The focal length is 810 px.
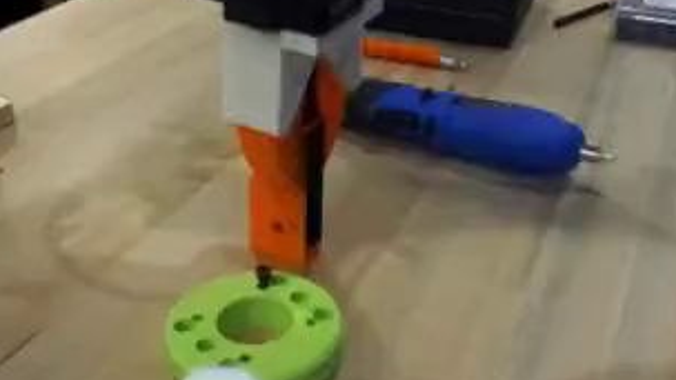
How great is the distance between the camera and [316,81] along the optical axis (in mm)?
416

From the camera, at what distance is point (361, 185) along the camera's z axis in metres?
0.556

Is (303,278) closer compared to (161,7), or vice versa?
(303,278)

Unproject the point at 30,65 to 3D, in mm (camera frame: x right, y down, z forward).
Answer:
(-259, -104, 722)

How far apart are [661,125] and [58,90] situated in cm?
48.5

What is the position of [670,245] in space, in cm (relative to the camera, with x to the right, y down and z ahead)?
(21.0, 3.5, 49.6)

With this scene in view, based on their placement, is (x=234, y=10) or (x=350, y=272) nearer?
(x=234, y=10)

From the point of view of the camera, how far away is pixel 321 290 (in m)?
0.423

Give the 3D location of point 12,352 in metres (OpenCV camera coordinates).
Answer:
(-0.162, 0.082, 0.412)

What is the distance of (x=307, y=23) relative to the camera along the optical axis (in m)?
0.360

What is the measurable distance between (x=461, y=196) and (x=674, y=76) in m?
0.310

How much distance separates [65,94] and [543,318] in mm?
430

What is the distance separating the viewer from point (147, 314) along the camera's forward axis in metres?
0.438

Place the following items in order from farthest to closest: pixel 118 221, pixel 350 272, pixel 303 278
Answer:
pixel 118 221 > pixel 350 272 > pixel 303 278

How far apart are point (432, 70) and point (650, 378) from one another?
40.2cm

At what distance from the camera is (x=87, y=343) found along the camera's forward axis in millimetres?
417

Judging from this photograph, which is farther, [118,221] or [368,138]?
[368,138]

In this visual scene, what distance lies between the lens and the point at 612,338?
42.0cm

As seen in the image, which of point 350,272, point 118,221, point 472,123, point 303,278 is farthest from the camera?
point 472,123

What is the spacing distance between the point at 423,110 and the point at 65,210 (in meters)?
0.248

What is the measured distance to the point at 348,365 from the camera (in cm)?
40.3

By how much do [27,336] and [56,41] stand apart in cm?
41.5

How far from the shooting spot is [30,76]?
2.296ft
